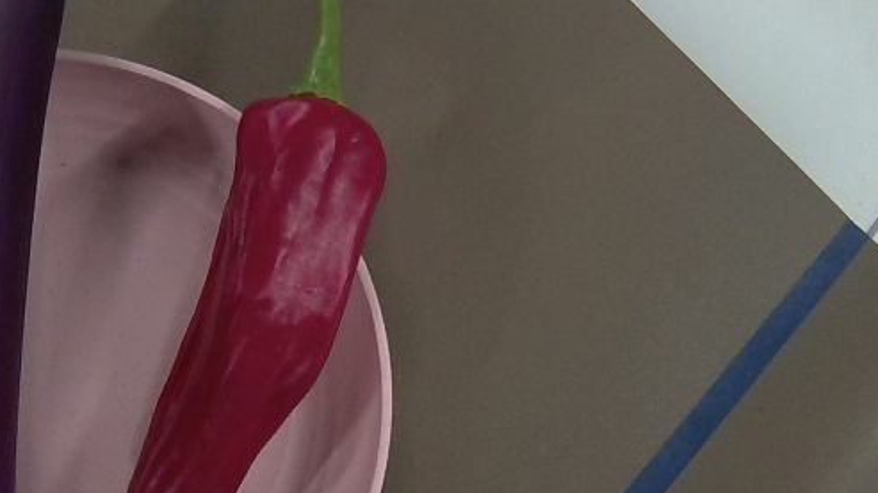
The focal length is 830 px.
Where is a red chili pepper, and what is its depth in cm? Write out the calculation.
Pixel: (310, 162)
Edge pixels: (212, 260), (345, 298)
Span in the image = √((345 − 212)² + (298 − 260)²) = 138 px
Physical span ≈ 3.9 cm
Depth = focal length × physical span ÷ span in the image = 830 × 3.9 ÷ 138 = 23.5 cm
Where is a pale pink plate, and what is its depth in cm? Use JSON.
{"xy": [136, 166], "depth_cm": 25.8}
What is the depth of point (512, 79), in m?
0.290
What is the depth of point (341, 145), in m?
0.217
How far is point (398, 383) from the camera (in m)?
0.269
